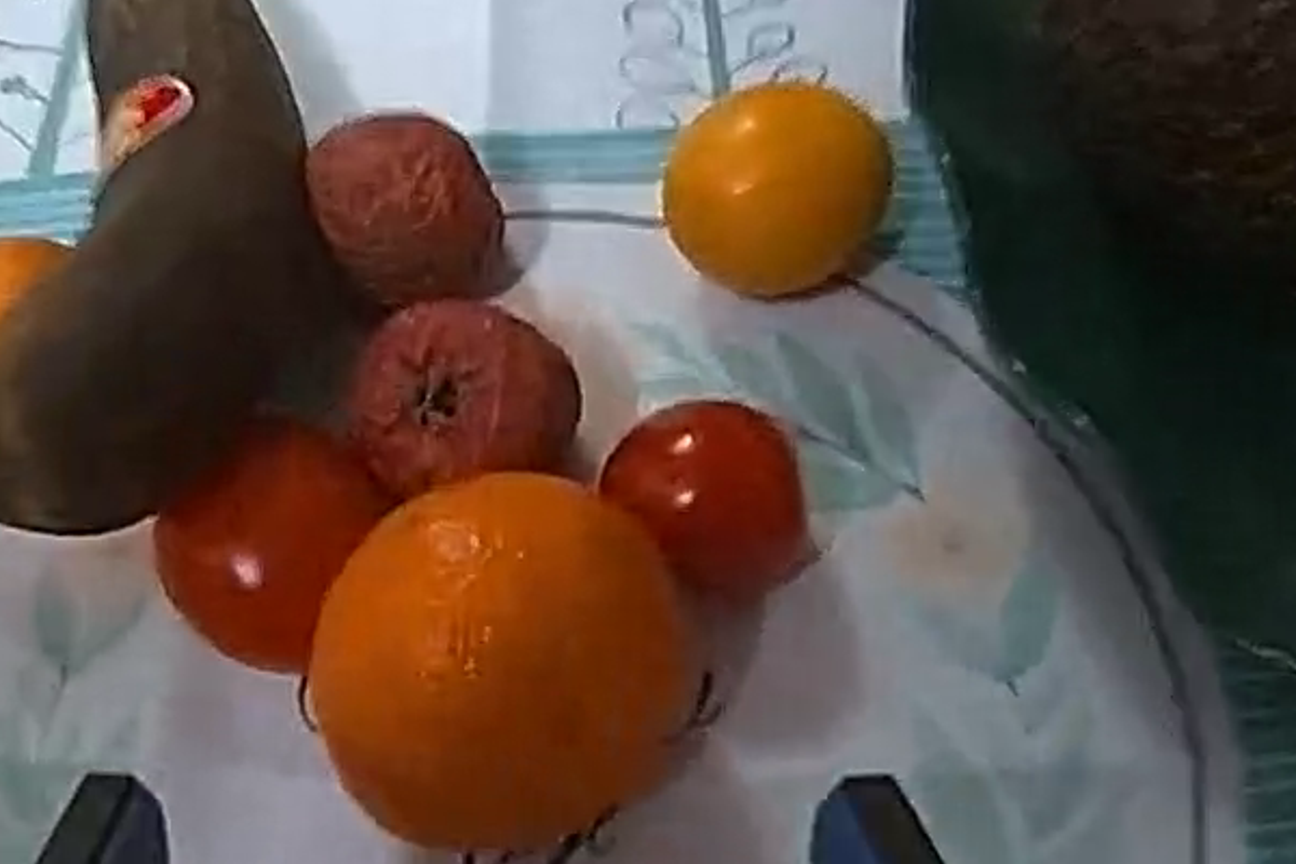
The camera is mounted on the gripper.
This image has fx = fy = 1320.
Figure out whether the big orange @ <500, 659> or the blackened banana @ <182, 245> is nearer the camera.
Pretty sure it's the big orange.
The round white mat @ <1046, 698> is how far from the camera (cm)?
Looks like 16.8 cm.
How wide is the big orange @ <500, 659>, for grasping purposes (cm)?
Just about 4.5 cm.
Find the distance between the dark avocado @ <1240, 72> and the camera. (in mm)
The dark avocado @ <1240, 72> sits about 149 mm away.
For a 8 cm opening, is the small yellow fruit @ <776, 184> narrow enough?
yes
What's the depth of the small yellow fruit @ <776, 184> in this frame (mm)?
181 mm, roughly.
